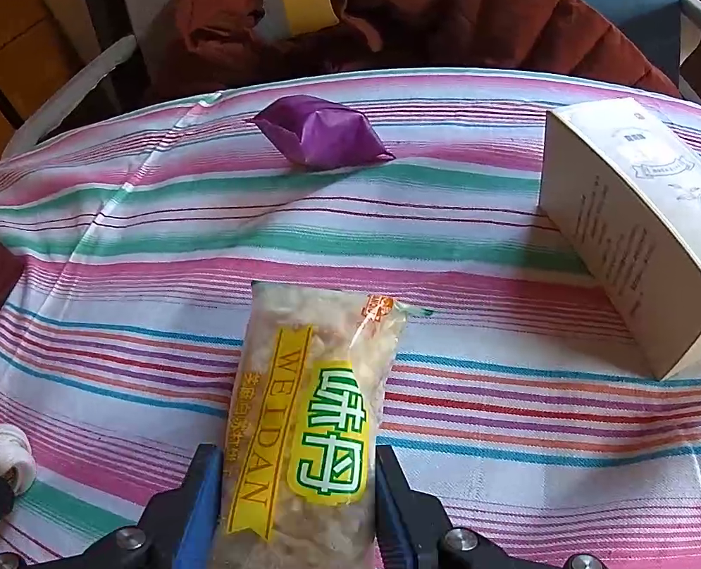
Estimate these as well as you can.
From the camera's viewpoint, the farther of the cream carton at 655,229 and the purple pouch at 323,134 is the purple pouch.
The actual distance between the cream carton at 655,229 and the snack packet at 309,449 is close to 121 mm.
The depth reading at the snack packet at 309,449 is 98 mm.
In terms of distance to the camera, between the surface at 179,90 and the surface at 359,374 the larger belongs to the surface at 179,90.
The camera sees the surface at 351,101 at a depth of 267 mm.
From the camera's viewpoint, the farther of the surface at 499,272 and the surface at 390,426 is the surface at 499,272.
